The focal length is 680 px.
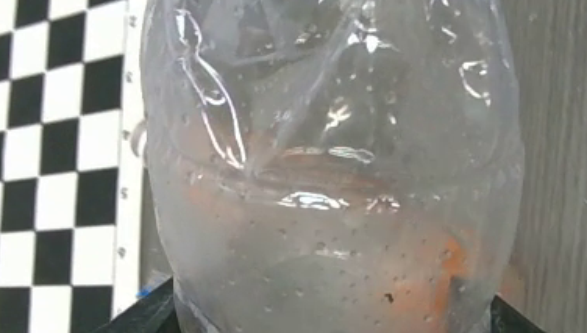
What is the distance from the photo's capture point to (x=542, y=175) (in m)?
0.30

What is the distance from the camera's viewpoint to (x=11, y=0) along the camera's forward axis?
0.51 meters

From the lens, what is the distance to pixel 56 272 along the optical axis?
1.458 feet

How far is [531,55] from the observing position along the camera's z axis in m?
0.31

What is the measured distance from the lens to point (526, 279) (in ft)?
0.96

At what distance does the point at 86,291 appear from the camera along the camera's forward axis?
42.8cm
